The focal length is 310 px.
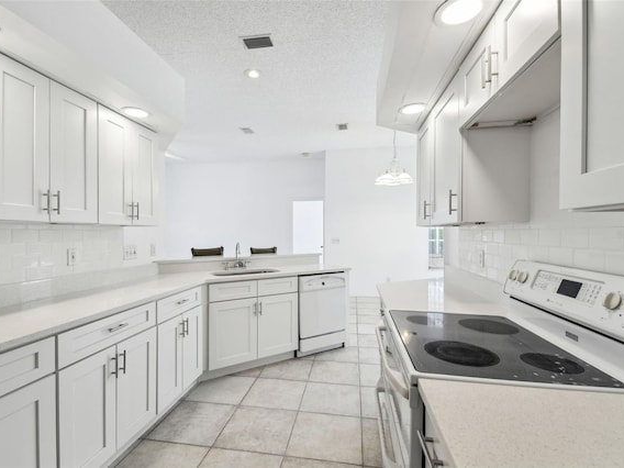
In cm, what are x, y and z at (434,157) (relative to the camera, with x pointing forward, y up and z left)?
(202, 50, -80)

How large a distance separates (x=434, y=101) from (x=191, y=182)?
6022 mm

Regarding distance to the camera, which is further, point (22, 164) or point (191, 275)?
point (191, 275)

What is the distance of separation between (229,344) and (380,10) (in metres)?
2.75

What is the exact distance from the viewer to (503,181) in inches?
62.3

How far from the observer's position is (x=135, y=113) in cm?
217

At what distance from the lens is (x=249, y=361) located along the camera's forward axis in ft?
9.27

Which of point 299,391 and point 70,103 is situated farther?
point 299,391

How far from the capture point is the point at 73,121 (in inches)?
69.1

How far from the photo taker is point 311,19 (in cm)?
205

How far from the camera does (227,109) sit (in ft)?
12.0

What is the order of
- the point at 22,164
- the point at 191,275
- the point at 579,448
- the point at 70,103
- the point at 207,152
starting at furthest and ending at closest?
the point at 207,152, the point at 191,275, the point at 70,103, the point at 22,164, the point at 579,448

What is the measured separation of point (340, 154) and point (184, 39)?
384 cm

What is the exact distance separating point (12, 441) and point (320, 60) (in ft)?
9.64

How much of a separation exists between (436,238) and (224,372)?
15.8 feet

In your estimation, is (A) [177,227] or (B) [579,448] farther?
(A) [177,227]

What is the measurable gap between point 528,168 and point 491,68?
66cm

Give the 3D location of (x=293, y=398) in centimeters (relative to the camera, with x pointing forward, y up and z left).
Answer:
(236, -127, 14)

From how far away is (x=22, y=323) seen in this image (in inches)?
50.3

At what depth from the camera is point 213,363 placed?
100 inches

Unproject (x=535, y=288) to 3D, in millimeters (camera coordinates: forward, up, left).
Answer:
(1332, -233, -955)

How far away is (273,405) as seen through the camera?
225cm

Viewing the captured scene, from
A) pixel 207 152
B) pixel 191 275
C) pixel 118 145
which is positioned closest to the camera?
pixel 118 145
